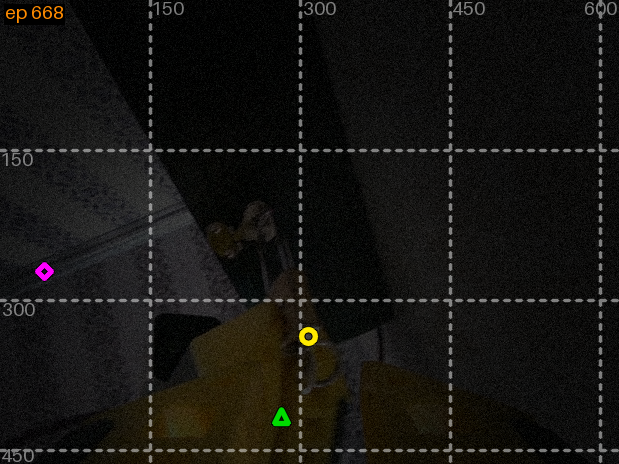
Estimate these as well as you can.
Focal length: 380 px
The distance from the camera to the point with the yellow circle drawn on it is 133 millimetres.
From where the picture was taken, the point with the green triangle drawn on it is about 141 millimetres away.
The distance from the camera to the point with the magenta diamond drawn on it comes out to 780 millimetres.
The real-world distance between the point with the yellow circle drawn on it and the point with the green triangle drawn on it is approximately 35 millimetres.
